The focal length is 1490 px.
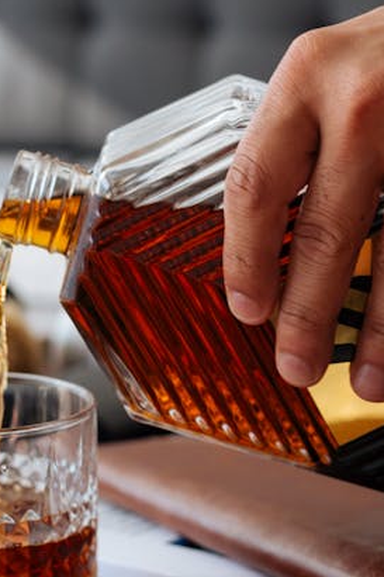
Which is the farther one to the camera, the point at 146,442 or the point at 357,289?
the point at 146,442

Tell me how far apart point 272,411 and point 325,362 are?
6 cm

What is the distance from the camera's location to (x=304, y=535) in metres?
0.66

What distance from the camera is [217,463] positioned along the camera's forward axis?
0.77m

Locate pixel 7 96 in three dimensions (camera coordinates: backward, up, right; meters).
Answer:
(-2.53, 0.33, -0.31)

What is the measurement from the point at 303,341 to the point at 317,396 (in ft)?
0.16

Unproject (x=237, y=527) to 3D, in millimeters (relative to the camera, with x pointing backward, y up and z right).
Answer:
(-683, -107, 21)

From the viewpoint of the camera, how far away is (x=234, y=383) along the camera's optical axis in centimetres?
63

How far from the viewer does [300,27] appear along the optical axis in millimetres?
2367

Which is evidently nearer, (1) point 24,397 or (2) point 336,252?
(2) point 336,252

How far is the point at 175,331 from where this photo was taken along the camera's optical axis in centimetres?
62

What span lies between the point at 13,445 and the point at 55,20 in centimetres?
199

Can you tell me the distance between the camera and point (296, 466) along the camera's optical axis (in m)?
0.75

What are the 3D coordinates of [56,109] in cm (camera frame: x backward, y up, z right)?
(-250, 30, -23)

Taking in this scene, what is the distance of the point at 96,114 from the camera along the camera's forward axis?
8.14 ft

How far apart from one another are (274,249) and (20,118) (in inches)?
79.0

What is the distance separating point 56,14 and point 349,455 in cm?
197

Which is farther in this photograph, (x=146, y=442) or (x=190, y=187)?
(x=146, y=442)

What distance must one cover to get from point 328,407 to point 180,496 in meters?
0.14

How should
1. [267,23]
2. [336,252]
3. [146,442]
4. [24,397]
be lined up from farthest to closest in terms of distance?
[267,23]
[146,442]
[24,397]
[336,252]

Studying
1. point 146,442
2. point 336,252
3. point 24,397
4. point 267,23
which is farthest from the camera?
point 267,23

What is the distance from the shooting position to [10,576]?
1.95 ft

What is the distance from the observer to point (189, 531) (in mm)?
709
